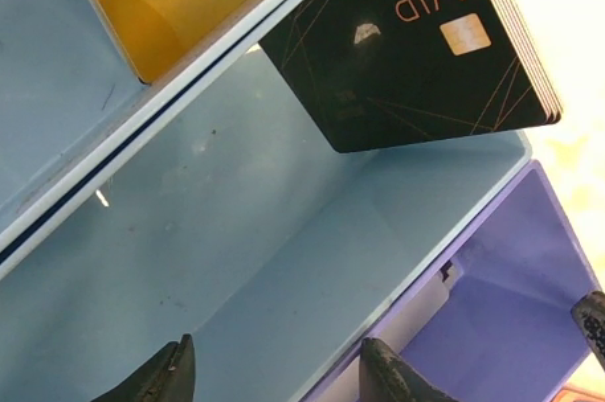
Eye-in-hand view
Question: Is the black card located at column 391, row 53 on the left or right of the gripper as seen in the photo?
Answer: right

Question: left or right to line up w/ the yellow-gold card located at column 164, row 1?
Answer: left

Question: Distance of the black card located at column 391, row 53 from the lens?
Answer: 151 millimetres

